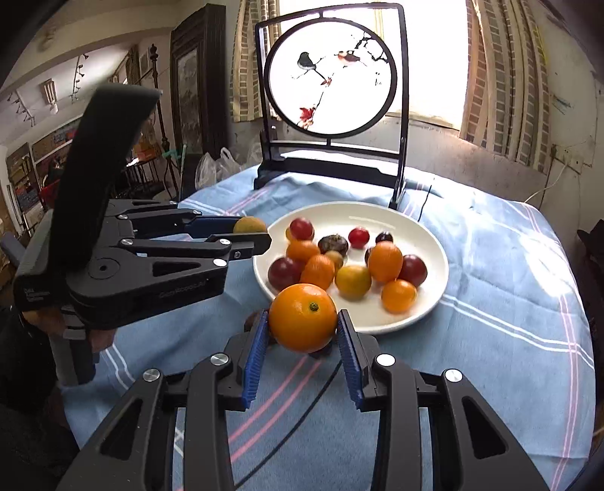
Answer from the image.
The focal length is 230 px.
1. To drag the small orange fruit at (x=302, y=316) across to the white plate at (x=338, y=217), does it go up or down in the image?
up
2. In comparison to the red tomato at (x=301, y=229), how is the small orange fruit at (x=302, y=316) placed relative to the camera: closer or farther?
closer
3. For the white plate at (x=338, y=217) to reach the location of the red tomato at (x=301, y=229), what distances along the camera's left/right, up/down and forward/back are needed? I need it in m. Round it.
0.06 to the left / 0.03 down / 0.09 back
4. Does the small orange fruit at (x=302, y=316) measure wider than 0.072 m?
No
